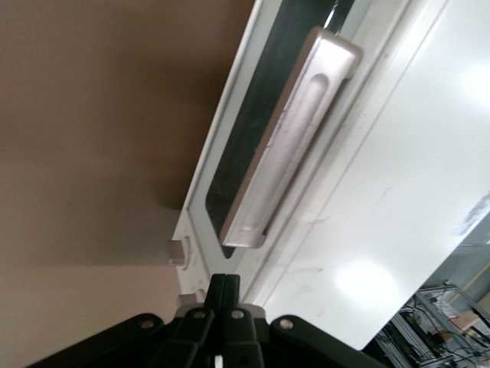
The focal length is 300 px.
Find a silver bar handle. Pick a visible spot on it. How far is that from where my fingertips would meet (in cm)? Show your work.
Where the fingertips would meet: at (229, 285), depth: about 15.5 cm
Silver bar handle: at (291, 146), depth: about 15.9 cm
Ahead = object depth - fingertip depth = 15.9 - 15.5 = 0.4 cm
Right of the fingertips: about 3.3 cm
Down from the fingertips: about -7.4 cm
Total distance = sqrt(ahead^2 + right^2 + down^2) = sqrt(0.4^2 + 3.3^2 + (-7.4)^2) = 8.1 cm
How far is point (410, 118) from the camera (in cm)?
15.7
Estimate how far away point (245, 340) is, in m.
0.088
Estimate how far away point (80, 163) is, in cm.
31.3
